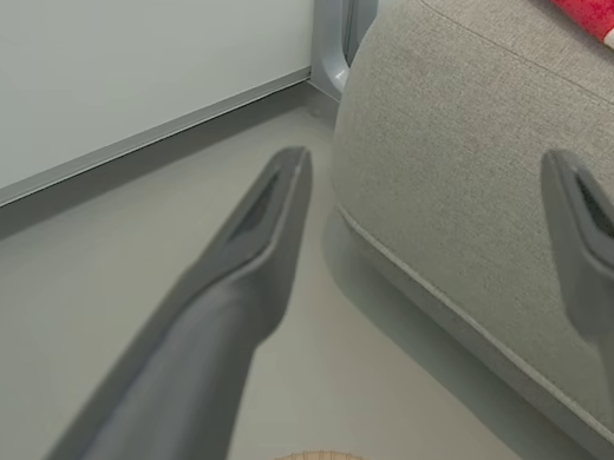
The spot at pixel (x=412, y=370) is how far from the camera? Roughly 22.1 inches.
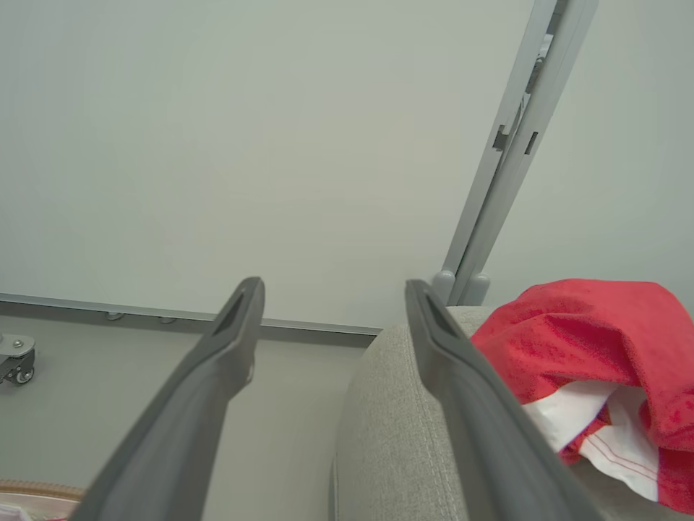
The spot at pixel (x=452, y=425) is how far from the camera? Roughly 3.0 inches.
